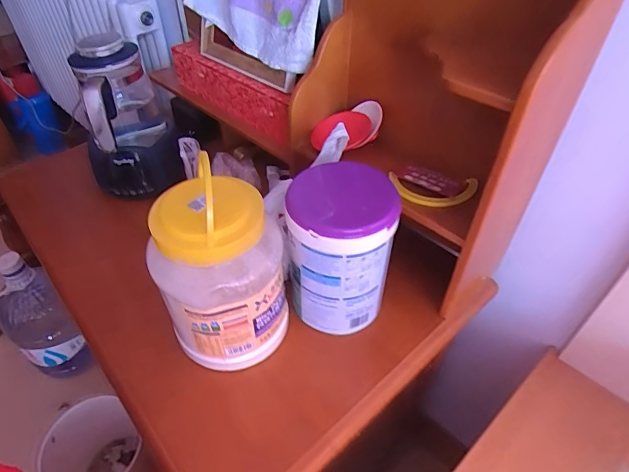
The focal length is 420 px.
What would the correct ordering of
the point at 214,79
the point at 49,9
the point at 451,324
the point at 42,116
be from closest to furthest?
the point at 451,324, the point at 214,79, the point at 49,9, the point at 42,116

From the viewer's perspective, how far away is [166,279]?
0.42 metres

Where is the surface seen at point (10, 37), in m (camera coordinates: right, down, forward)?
(-1.691, -1.101, 2.176)

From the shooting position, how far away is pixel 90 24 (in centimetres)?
130.8

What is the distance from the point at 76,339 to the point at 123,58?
2.851 feet

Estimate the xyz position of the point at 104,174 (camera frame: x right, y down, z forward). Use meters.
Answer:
(-0.463, -0.134, 0.878)

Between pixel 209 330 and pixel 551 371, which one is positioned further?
pixel 551 371

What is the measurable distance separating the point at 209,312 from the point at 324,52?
0.40m

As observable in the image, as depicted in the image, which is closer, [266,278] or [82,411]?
[266,278]

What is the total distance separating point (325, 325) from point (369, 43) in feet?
1.33

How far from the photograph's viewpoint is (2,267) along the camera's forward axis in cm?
104.6

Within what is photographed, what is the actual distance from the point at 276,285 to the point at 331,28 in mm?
375

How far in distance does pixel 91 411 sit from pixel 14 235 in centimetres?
59.6

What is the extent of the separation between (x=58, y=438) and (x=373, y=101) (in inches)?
41.39

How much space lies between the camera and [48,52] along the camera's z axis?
1896 mm

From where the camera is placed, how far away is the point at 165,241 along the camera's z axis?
40.8cm

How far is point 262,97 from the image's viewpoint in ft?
2.30

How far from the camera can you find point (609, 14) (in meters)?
0.38

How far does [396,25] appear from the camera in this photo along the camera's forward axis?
580 millimetres

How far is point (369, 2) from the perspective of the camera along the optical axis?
57.8cm

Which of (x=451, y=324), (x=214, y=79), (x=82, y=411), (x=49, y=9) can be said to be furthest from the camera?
(x=49, y=9)

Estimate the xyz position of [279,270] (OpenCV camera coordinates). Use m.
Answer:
(-0.040, 0.039, 0.469)

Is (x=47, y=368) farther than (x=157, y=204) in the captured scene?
Yes
